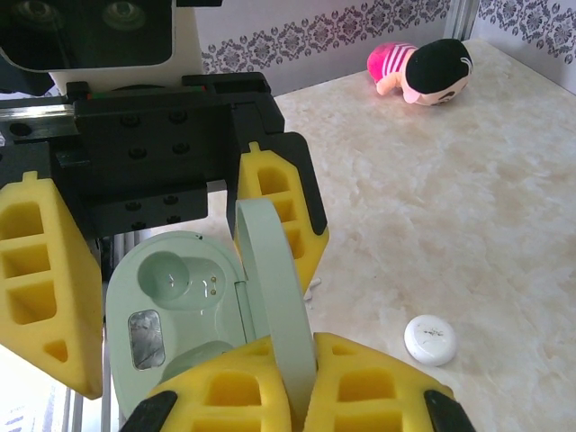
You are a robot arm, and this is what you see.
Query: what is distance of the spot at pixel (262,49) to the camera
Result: 669mm
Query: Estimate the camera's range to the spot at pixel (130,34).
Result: 88mm
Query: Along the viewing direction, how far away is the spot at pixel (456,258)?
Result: 416mm
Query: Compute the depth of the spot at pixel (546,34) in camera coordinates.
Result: 588mm
